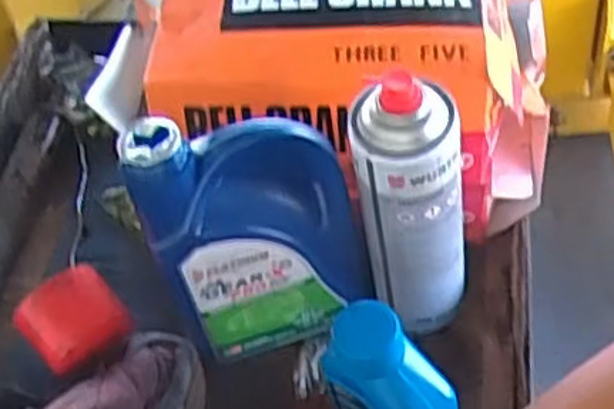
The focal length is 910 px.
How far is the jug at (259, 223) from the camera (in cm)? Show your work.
Edge pixels: (163, 117), (242, 356)
Real size: about 16.3 cm
Size in the image = sqrt((242 - 163)^2 + (356 - 117)^2) = 252 px
Distance from the camera = focal length * real size / size in the image = 910 * 16.3 / 252 = 58.9 cm
